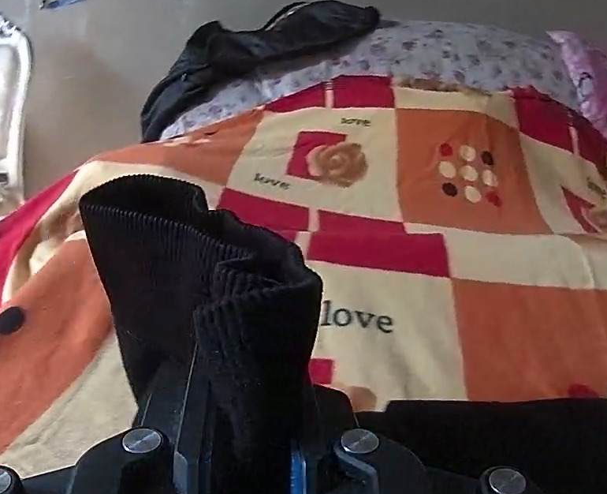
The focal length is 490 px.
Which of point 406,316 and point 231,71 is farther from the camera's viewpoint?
point 231,71

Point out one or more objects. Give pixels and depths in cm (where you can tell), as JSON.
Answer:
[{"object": "black garment", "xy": [267, 42], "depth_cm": 103.0}, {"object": "patchwork blanket", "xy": [527, 318], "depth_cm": 34.7}, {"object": "pants", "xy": [204, 271]}]

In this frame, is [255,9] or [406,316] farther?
[255,9]

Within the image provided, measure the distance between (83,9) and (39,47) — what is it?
0.723 ft

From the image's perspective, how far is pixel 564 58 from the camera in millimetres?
984

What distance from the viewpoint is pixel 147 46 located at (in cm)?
137.7

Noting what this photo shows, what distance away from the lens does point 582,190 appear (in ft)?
2.76

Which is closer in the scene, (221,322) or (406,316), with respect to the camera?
(221,322)

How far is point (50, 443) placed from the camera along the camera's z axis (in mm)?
229

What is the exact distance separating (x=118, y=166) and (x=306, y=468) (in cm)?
70.9

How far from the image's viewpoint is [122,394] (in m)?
0.28

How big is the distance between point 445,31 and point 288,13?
0.39 metres

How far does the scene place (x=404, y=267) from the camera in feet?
1.30

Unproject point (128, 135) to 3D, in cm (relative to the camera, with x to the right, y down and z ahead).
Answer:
(-55.9, -36.0, 145.7)

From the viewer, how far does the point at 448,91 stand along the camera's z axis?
0.96m

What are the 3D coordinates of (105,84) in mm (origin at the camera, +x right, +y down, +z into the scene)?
(-636, -530, 1420)

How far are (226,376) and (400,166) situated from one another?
0.76 m

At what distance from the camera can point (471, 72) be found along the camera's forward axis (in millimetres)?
1011
